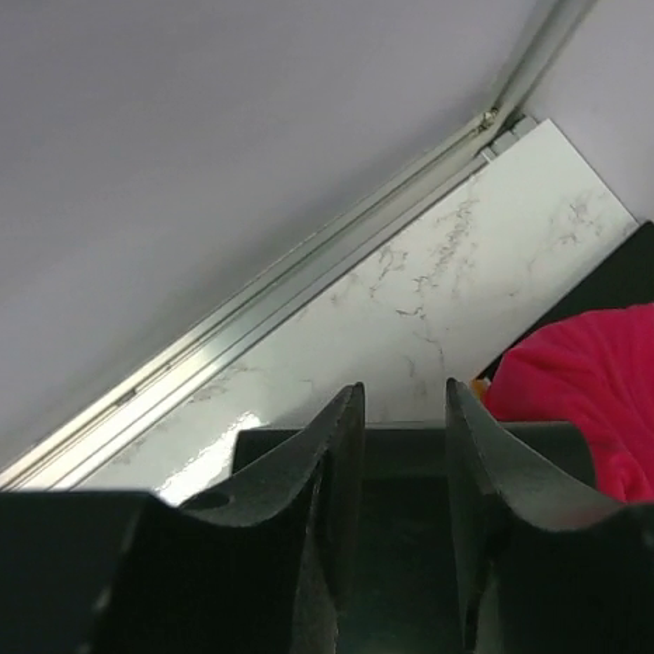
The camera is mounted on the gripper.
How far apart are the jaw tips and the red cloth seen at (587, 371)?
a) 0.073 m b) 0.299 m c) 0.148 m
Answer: b)
